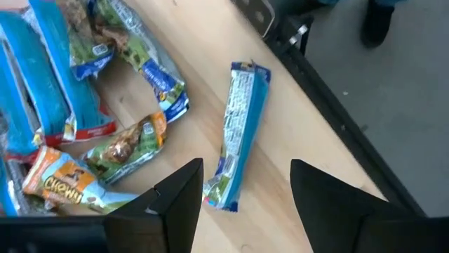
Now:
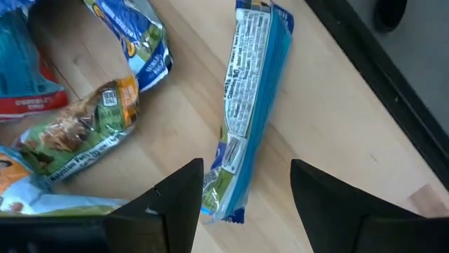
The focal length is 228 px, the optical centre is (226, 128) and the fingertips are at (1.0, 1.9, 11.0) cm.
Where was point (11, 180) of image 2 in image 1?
[86, 183]
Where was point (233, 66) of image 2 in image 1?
[229, 107]
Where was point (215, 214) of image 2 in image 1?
[218, 205]
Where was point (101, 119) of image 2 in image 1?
[142, 142]
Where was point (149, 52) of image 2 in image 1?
[174, 98]
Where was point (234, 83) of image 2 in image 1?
[230, 119]
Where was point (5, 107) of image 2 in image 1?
[82, 135]
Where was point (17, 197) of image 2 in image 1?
[92, 194]
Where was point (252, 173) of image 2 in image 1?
[242, 178]
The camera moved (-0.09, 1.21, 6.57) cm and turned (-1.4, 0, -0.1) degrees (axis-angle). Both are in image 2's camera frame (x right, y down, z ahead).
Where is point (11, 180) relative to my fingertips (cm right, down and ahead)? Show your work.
In image 1: (86, 183)
Lens distortion: small
Without the rotation = (86, 183) rotated by (1.4, 0, 0.1) degrees = (87, 177)
Shift in x = 87 - 11 = 76 px
Pixels from centre = 87 - 226 = -139 px
Depth = (focal length * move right - pixels from centre * move ahead) / shift = (228 * (-0.09) - (-139) * 6.57) / 76 = (-20.52 - (-913.23)) / 76 = 892.71 / 76 = 11.7 cm
Right of the camera: about -11.2 cm
Down from the camera: about 2.7 cm
From the fingertips = (right, down, depth) - fingertips = (-11.2, 2.7, 11.7) - (1.0, 1.9, 11.0) = (-12.2, 0.8, 0.7) cm
If I closed now, would that point be between the fingertips? no
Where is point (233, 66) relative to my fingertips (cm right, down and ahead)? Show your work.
In image 1: (229, 107)
Lens distortion: small
Without the rotation = (229, 107) rotated by (1.4, 0, 0.1) degrees = (229, 101)
Shift in y = 101 - 66 = 35 px
Pixels from centre = 101 - 128 = -27 px
Depth = (focal length * move down - pixels from centre * move ahead) / shift = (228 * 1.21 - (-27) * 6.57) / 35 = (275.88 - (-177.39)) / 35 = 453.27 / 35 = 13.0 cm
Right of the camera = (x - centre x) * depth / focal length = (233 - 226) * 13.0 / 228 = 0.4 cm
Down from the camera = (y - centre y) * depth / focal length = (66 - 128) * 13.0 / 228 = -3.5 cm
From the fingertips = (right, down, depth) - fingertips = (0.4, -3.5, 13.0) - (1.0, 1.9, 11.0) = (-0.6, -5.4, 2.0) cm
If I closed now, would that point be between the fingertips? no
